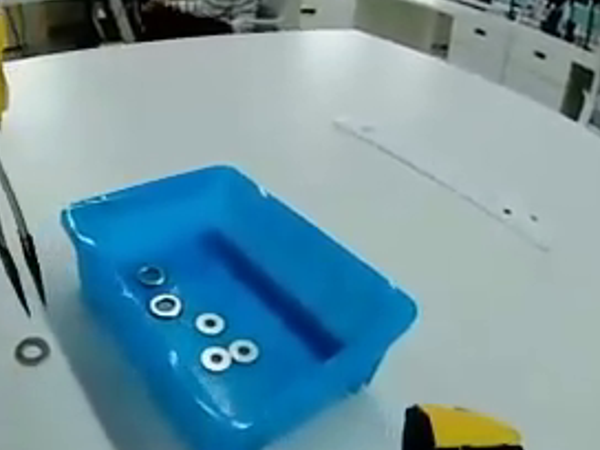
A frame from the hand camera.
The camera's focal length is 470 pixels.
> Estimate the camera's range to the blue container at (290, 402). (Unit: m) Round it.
The camera is 0.17 meters from the blue container at (290, 402).
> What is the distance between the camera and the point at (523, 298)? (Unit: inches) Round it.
13 inches from the camera.
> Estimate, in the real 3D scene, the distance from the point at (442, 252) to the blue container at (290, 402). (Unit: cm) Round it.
Estimated: 24 centimeters.
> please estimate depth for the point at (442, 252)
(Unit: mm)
Its depth is about 370 millimeters.
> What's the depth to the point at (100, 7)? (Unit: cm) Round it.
Looks like 206 centimeters.
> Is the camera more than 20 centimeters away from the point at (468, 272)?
Yep.
